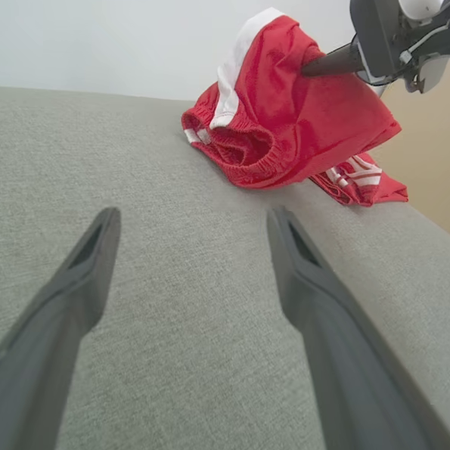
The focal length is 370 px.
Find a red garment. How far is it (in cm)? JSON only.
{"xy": [277, 123], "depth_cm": 34.2}
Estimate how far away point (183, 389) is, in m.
0.174
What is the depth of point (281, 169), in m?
0.339
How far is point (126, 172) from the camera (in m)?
0.296
